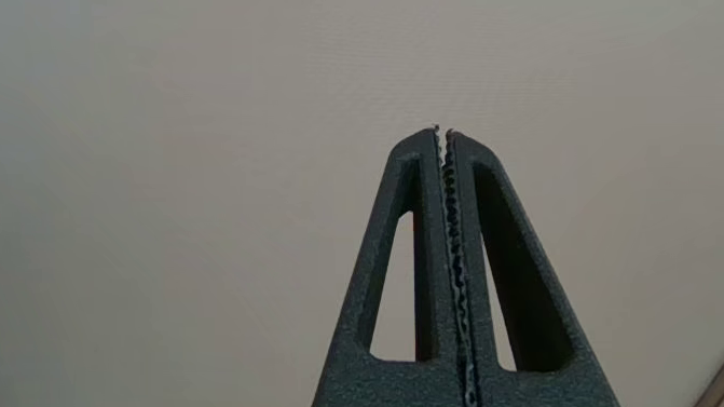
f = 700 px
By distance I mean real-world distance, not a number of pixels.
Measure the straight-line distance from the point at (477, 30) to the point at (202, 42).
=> About 197 millimeters
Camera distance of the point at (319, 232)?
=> About 609 millimeters
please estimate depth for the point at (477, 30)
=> About 481 millimeters
